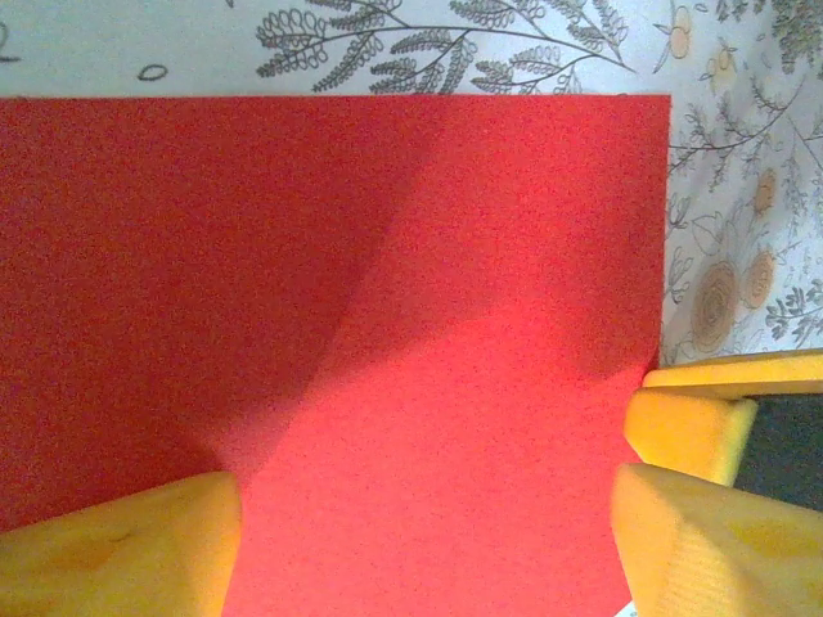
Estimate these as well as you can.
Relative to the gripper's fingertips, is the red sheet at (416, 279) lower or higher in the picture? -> The red sheet at (416, 279) is higher in the picture.
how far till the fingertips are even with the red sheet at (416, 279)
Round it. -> 0.03 m from the fingertips.
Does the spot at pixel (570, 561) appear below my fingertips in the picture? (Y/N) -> Y.
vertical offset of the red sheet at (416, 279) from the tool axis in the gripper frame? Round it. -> Move the gripper 0.03 m up.
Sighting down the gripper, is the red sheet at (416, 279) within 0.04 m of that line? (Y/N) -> Y
